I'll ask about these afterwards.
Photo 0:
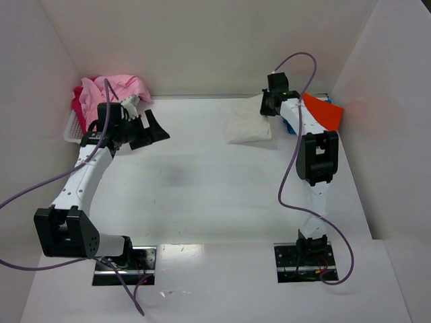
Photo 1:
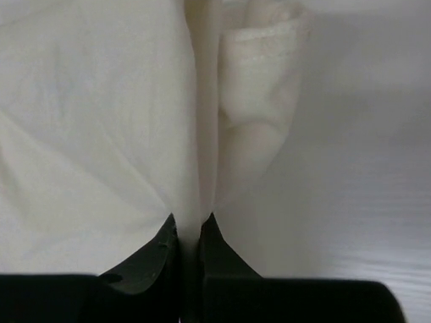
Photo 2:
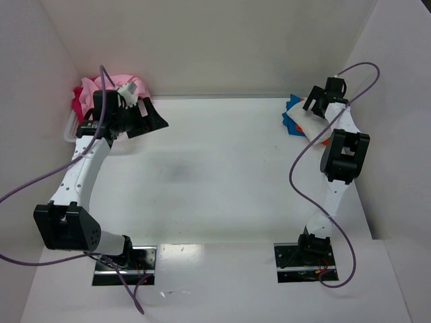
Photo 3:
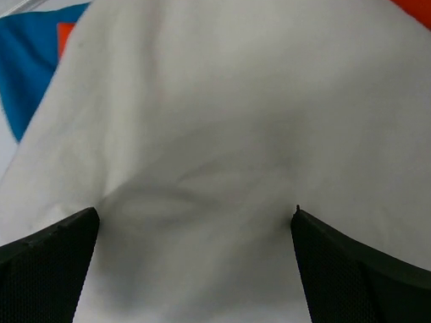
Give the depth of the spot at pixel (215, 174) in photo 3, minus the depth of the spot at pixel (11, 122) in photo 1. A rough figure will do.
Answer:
-8 centimetres
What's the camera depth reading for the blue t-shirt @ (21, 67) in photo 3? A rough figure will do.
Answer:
19 centimetres
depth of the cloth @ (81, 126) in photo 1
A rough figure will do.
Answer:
21 centimetres
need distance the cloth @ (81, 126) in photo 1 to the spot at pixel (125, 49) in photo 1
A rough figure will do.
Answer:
6 centimetres
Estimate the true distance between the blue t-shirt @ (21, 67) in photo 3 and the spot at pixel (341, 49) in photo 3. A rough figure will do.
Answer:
17 centimetres
